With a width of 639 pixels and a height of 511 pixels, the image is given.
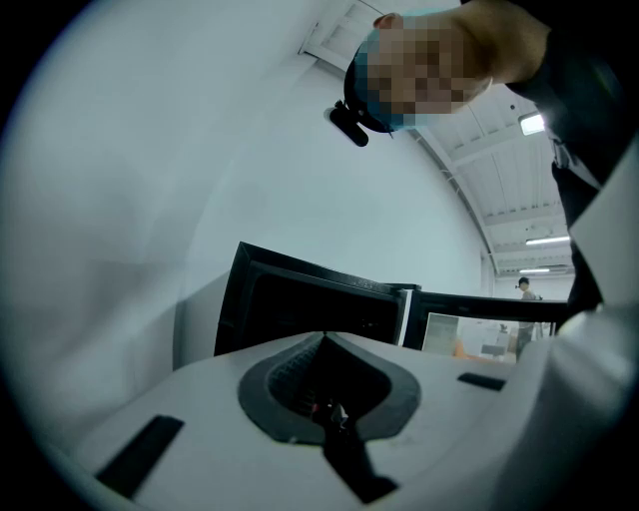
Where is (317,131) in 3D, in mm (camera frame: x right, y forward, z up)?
(-12, 625, 619)

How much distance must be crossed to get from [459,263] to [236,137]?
7.797ft

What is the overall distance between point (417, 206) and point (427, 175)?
55.8 cm

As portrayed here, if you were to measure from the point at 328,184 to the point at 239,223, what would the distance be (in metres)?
0.41

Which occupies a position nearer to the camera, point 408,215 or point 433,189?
point 408,215

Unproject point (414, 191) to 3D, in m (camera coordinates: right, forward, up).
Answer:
(0.752, 1.021, 0.509)

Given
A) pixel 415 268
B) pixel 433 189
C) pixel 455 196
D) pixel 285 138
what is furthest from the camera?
pixel 455 196

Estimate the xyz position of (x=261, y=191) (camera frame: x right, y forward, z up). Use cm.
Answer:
(-20.5, 48.7, 22.7)

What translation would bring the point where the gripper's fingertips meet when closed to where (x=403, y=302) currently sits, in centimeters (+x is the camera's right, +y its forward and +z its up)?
(18.7, 20.3, -5.6)

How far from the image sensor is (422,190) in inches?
43.19

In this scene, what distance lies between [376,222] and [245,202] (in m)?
0.64

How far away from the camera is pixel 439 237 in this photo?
118.7 centimetres

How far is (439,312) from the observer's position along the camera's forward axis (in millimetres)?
274

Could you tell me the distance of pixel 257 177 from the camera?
48.0 centimetres

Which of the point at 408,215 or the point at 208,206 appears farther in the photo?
the point at 408,215

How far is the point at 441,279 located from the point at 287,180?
1497 millimetres

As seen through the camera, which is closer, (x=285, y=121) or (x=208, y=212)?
(x=208, y=212)

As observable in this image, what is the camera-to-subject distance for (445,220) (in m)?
1.31

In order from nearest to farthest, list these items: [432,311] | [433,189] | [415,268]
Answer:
[432,311]
[415,268]
[433,189]

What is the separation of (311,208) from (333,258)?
228 millimetres

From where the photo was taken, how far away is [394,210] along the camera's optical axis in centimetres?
86.1

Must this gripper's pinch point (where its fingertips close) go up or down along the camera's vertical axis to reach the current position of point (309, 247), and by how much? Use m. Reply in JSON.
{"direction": "up", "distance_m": 0.085}

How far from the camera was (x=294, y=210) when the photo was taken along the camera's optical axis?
21.54 inches

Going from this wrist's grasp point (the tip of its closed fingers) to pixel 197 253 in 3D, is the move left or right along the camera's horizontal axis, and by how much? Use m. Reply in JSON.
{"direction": "left", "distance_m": 0.368}

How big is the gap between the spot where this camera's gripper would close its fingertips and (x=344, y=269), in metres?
0.55

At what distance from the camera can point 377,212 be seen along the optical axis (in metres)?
0.78

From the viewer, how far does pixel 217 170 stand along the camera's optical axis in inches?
15.79
